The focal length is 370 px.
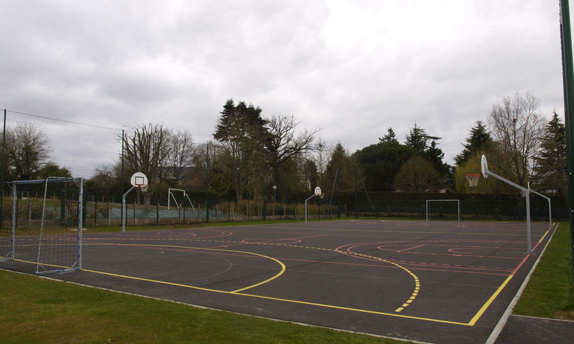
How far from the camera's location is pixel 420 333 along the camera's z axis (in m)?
4.90

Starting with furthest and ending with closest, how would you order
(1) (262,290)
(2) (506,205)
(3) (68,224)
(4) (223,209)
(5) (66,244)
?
(2) (506,205) > (4) (223,209) > (3) (68,224) > (5) (66,244) > (1) (262,290)

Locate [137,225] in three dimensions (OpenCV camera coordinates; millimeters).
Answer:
(-10029, 3594, 24562)

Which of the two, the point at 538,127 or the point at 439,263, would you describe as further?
the point at 538,127

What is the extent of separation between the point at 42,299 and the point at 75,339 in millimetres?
2510

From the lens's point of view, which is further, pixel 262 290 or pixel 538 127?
pixel 538 127

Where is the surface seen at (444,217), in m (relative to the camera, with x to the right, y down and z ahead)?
(18.30, 5.25, 42.59)

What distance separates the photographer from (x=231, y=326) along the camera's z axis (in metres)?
4.82

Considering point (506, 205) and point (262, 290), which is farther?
point (506, 205)

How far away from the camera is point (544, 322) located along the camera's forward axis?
5184 mm

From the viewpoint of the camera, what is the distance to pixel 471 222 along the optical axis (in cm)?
3503

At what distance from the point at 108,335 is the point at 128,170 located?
27306 mm

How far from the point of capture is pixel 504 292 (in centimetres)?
716

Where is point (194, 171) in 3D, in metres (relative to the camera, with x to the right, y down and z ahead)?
(-13.34, -0.12, 52.94)

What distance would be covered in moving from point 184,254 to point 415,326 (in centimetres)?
869

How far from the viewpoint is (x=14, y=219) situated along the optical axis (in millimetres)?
9820

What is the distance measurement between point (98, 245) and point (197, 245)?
367 cm

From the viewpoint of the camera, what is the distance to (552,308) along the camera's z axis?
5941 millimetres

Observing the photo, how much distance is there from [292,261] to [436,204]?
38304mm

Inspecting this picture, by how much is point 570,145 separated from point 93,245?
48.9ft

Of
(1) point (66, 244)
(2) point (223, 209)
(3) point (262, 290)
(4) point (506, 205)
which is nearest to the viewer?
(3) point (262, 290)

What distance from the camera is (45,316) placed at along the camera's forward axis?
5.16m

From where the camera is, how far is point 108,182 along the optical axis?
88.2 feet
